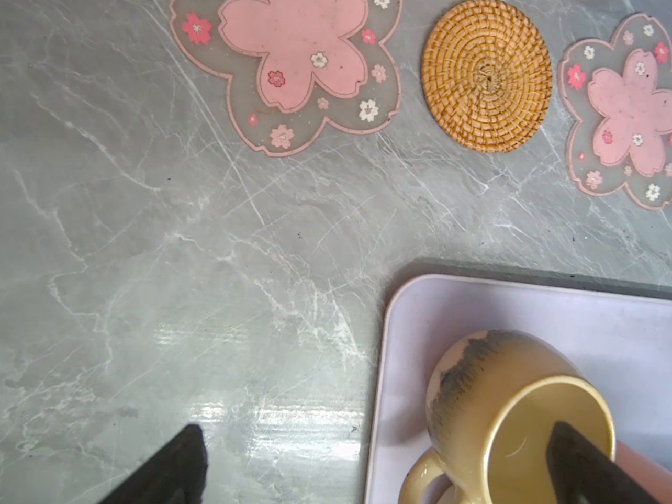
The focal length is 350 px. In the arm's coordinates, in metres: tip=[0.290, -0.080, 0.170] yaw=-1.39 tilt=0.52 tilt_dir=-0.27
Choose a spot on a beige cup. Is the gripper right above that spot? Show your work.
Beige cup: at (503, 385)
Going straight down, the gripper lands at: (325, 319)
Offset right in the picture ≈ 0.086 m
Offset up in the picture ≈ -0.020 m
Picture right, in the arm's axes = (cos(yaw), sin(yaw)) = (cos(-1.39), sin(-1.39)) = (0.180, -0.984)
Picture up, in the arm's axes = (-sin(yaw), cos(yaw)) = (0.984, 0.180)
Move = offset right × picture right + offset up × picture up = 0.086 × (0.180, -0.984) + (-0.020) × (0.984, 0.180) = (-0.004, -0.088) m
Target = tip + move = (0.290, -0.080) + (-0.004, -0.088) = (0.286, -0.168) m
Distance to move = √((-0.004)² + (-0.088)²) = 0.088 m
Lined up (within 0.02 m)? 0.088 ≥ 0.02, so no
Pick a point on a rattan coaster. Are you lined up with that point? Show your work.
Rattan coaster: at (486, 60)
Going straight down, the gripper lands at: (325, 319)
Offset right in the picture ≈ 0.120 m
Offset up in the picture ≈ 0.179 m
Picture right, in the arm's axes = (cos(yaw), sin(yaw)) = (cos(-1.39), sin(-1.39)) = (0.180, -0.984)
Picture up, in the arm's axes = (-sin(yaw), cos(yaw)) = (0.984, 0.180)
Move = offset right × picture right + offset up × picture up = 0.120 × (0.180, -0.984) + 0.179 × (0.984, 0.180) = (0.198, -0.086) m
Target = tip + move = (0.290, -0.080) + (0.198, -0.086) = (0.488, -0.166) m
Distance to move = √(0.198² + (-0.086)²) = 0.216 m
Lined up (within 0.02 m)? 0.216 ≥ 0.02, so no
